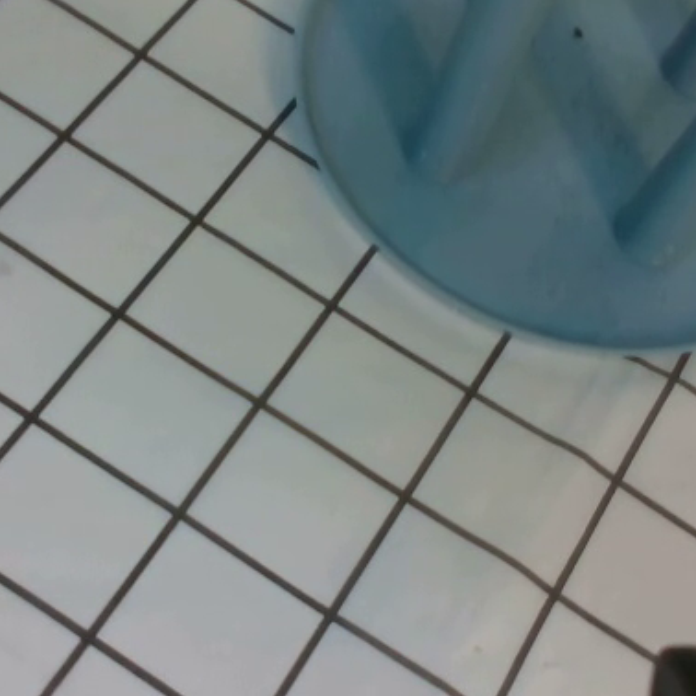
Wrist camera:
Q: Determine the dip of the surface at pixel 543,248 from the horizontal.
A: 1 degree
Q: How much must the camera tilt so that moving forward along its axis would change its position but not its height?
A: 61 degrees
